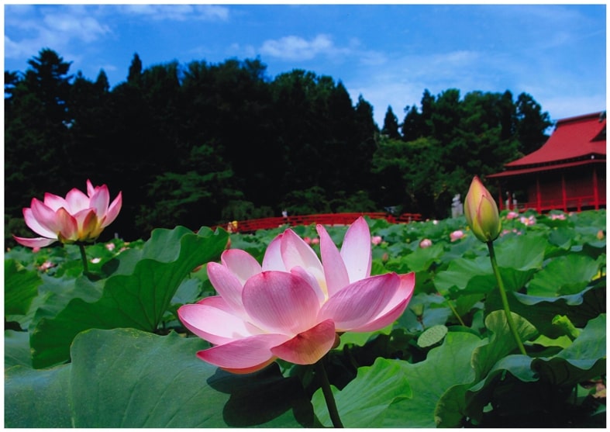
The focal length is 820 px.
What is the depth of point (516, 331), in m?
1.087
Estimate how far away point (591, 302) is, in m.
1.356
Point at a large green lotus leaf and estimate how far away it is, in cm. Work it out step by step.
Location: (149, 387)
Endpoints: (8, 380), (310, 403)
Size in pixels = sqrt((310 - 8)^2 + (403 - 380)^2) = 303 px
Actual size: about 33.7 cm
Depth = focal length * actual size / size in pixels = 820 * 33.7 / 303 = 91.2 cm
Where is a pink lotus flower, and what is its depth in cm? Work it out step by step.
Location: (294, 301)
Endpoints: (190, 329), (413, 273)
Size in pixels = sqrt((413 - 190)^2 + (329 - 273)^2) = 230 px
Actual size: about 24.2 cm
Depth = focal length * actual size / size in pixels = 820 * 24.2 / 230 = 86.3 cm
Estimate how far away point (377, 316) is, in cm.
87.3
